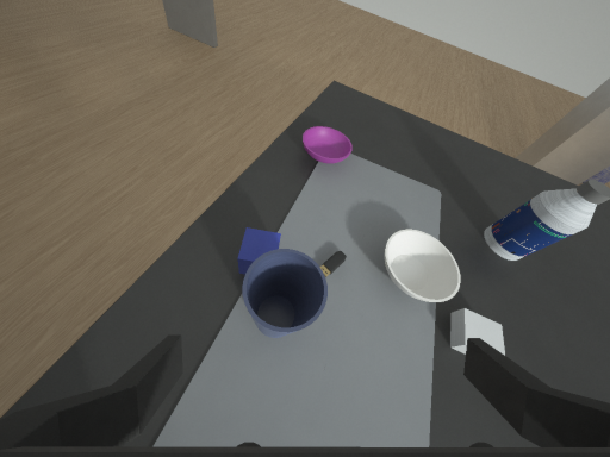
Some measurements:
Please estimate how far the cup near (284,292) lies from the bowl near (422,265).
~0.203 metres

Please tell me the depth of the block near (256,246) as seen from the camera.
~0.257 metres

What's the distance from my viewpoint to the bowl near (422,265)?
~0.331 metres

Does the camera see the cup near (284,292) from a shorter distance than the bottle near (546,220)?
yep

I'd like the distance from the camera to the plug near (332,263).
~0.298 metres

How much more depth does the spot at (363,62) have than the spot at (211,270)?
~2.051 metres

